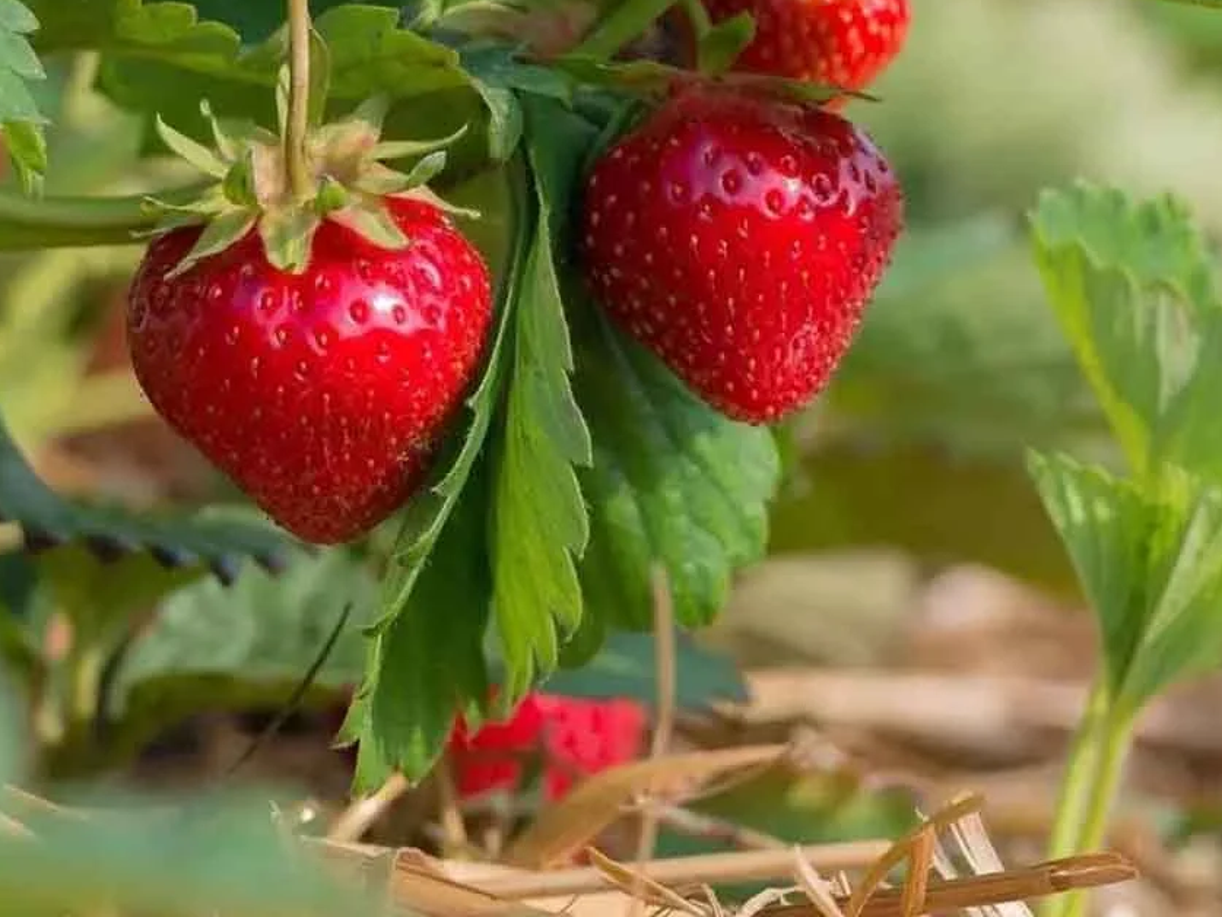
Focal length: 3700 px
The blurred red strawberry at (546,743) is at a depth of 44.8cm.
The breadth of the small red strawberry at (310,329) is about 3.4cm.
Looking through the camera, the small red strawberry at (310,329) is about 34.6cm away.
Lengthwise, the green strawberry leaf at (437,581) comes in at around 6.1cm.
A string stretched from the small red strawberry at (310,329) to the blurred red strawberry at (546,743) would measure 11.6cm.
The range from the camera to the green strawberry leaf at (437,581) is 36.5cm.
